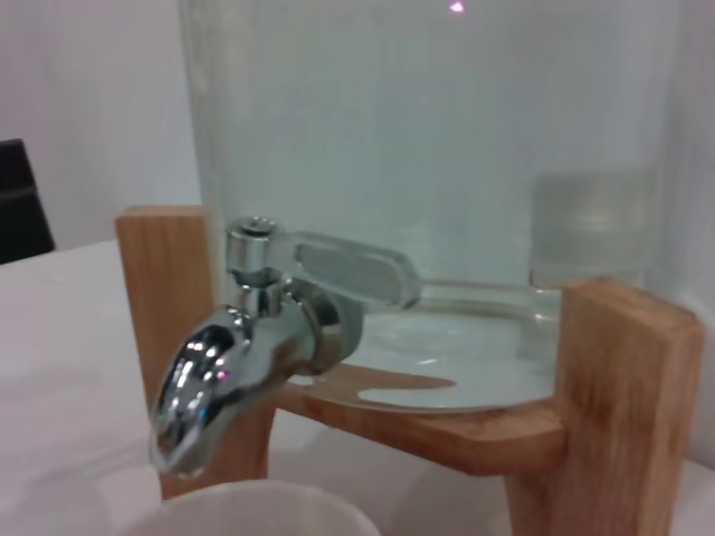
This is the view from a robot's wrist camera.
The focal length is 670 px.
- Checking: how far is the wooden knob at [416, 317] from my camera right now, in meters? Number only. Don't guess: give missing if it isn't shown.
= missing
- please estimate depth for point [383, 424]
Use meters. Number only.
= 0.200
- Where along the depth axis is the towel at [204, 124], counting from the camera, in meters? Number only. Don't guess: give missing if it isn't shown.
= missing
